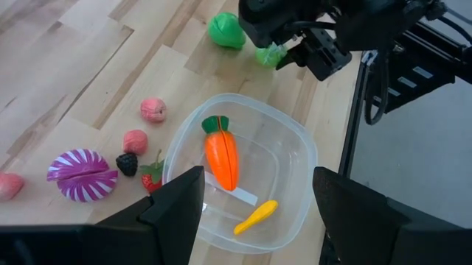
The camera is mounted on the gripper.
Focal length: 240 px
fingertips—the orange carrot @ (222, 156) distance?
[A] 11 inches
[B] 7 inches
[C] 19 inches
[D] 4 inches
B
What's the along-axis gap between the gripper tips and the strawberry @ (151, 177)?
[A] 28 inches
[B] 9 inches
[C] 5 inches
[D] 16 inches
C
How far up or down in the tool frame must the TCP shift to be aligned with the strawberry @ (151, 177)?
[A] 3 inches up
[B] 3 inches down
B
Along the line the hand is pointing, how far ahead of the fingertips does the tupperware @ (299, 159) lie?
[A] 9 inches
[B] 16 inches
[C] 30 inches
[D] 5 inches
A
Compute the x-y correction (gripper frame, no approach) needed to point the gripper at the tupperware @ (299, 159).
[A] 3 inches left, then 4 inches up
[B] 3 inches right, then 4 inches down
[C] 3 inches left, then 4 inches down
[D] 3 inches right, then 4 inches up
B
